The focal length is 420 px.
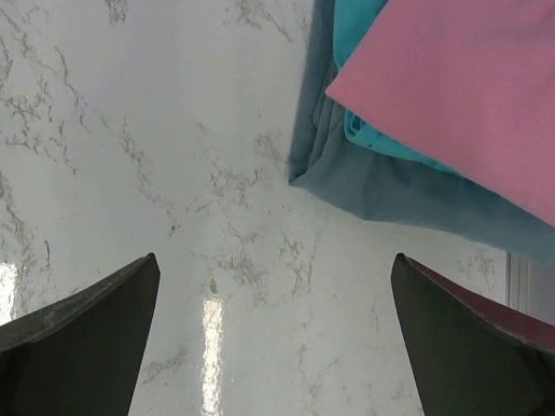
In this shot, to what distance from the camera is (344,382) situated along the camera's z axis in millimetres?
358

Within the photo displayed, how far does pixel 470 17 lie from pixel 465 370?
0.912 ft

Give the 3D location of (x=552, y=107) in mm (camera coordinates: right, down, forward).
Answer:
(180, -66, 272)

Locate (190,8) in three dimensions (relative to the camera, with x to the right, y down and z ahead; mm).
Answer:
(-72, -165, 346)

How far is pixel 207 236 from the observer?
0.338m

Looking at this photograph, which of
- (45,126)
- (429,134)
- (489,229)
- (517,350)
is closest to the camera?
(517,350)

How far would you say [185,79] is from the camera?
341 mm

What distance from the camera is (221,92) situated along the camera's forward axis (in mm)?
347

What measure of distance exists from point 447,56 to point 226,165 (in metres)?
0.181

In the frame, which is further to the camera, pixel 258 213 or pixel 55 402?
pixel 258 213

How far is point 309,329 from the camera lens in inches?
13.92

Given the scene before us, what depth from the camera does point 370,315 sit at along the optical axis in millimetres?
367

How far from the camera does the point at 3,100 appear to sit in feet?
1.016

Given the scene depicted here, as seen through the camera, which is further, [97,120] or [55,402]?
[97,120]

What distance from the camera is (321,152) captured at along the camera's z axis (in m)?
0.334

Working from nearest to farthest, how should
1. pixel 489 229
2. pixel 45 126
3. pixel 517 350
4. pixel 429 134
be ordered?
pixel 517 350 → pixel 429 134 → pixel 45 126 → pixel 489 229

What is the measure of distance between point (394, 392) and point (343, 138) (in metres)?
0.227

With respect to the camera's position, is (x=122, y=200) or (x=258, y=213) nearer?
(x=122, y=200)

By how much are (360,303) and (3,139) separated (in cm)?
31.0

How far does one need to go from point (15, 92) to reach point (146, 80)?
95mm

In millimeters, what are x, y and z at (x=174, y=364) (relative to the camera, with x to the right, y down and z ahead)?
(-81, 122, 327)

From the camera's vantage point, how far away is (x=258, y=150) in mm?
352

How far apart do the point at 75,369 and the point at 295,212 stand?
27.3 centimetres
